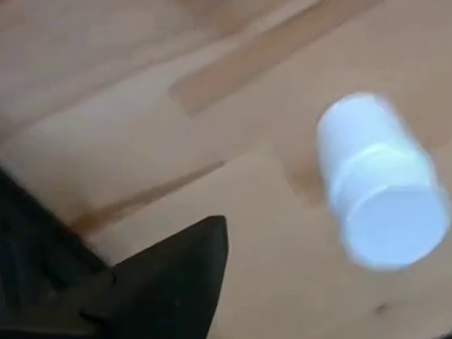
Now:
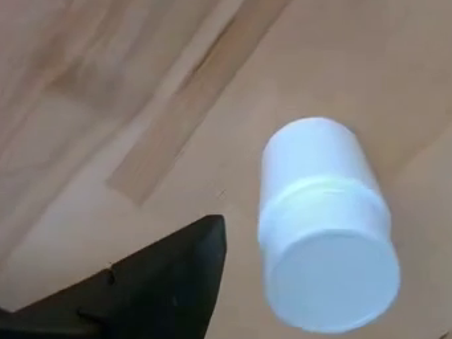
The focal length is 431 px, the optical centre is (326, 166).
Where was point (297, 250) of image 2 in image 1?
[384, 197]
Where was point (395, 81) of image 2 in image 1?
[443, 88]
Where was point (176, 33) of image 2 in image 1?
out of view
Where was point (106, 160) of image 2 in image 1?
[179, 67]
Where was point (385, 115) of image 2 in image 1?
[423, 112]
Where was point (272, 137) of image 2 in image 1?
[330, 97]
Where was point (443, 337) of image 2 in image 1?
[381, 307]
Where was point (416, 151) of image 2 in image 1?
[433, 149]
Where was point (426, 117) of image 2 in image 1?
out of view
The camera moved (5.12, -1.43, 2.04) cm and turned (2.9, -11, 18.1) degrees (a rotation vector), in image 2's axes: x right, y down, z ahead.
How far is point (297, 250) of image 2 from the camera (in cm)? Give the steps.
In image 1: (384, 197)
Lens distortion: small
With the camera's turn undone = (384, 197) rotated by (-2.9, 11, -18.1) degrees = (481, 187)
Disparity in x = 481 - 297 = 184 px
Pixels from centre = 481 - 326 = 155 px
Depth = (focal length * move right - pixels from centre * move ahead) / disparity = (431 * 5.12 - 155 * 2.04) / 184 = (2206.72 - 316.2) / 184 = 1890.52 / 184 = 10.3 cm
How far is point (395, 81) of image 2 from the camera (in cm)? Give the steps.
In image 1: (443, 88)
Lens distortion: small
With the camera's turn undone = (443, 88) rotated by (-2.9, 11, -18.1) degrees = (505, 58)
Disparity in x = 505 - 395 = 110 px
Pixels from centre = 505 - 326 = 179 px
Depth = (focal length * move right - pixels from centre * move ahead) / disparity = (431 * 5.12 - 179 * 2.04) / 110 = (2206.72 - 365.16) / 110 = 1841.56 / 110 = 16.7 cm
